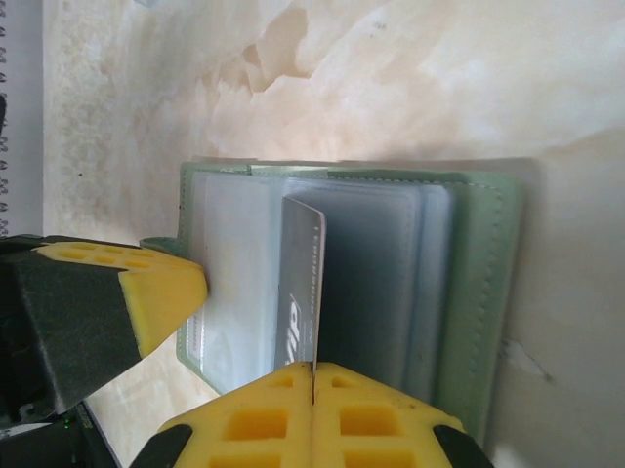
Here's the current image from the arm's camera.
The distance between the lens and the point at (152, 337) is 0.148 metres.
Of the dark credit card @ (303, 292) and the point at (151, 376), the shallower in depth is the dark credit card @ (303, 292).
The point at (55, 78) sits 0.447 metres from the camera.
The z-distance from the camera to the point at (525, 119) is 0.082 metres.
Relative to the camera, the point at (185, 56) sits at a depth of 0.199 metres.
